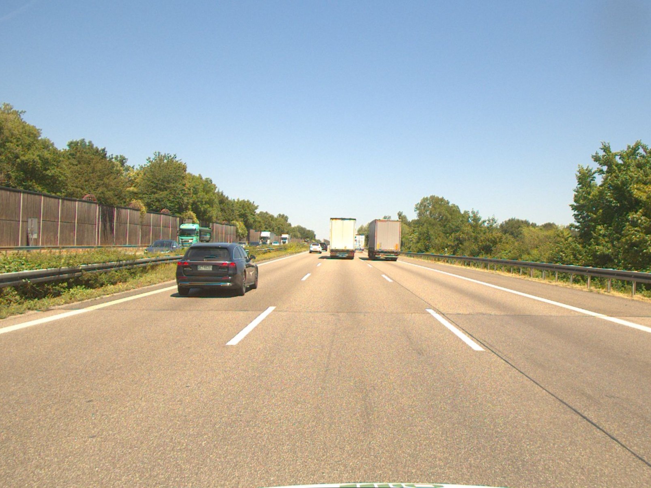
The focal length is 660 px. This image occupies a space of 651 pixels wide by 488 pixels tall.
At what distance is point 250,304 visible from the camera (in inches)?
627

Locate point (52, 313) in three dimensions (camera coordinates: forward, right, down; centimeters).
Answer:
(1395, -566, 138)

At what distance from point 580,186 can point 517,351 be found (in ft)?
96.5

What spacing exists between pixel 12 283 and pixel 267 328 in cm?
669

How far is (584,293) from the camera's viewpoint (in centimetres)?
2056

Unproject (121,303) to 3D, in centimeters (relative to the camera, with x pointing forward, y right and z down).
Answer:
(1632, -498, 138)

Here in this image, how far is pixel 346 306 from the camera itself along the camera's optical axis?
624 inches

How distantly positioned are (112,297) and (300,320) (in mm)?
6906

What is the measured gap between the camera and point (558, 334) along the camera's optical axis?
11.4 meters

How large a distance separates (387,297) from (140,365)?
35.8 feet

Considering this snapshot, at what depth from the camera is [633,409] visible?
6.17 metres

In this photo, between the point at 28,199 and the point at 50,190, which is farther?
the point at 50,190

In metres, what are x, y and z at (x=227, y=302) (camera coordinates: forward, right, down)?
(16.68, -2.46, 1.40)

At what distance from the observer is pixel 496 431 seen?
5.39 m

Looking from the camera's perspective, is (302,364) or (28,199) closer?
(302,364)

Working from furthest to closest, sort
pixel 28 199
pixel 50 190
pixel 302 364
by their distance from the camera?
pixel 50 190 > pixel 28 199 > pixel 302 364

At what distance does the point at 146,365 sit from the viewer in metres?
8.16

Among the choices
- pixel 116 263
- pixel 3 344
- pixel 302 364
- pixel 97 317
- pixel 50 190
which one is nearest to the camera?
pixel 302 364

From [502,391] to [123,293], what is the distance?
598 inches

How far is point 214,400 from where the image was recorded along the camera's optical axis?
6.46 m

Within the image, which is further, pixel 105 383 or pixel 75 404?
pixel 105 383

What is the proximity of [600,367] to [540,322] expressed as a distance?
15.7 feet

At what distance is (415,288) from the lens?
22.1 metres
